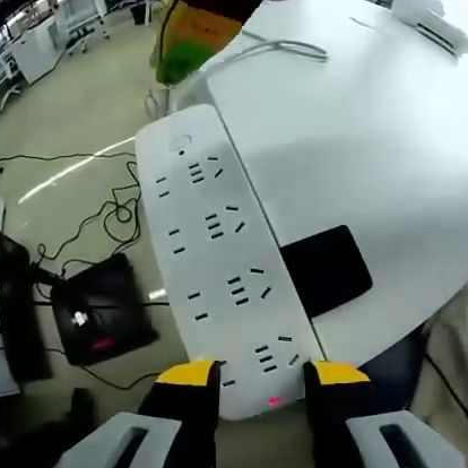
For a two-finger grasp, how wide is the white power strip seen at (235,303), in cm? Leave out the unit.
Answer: 7.1
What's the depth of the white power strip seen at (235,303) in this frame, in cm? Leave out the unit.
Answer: 13.1
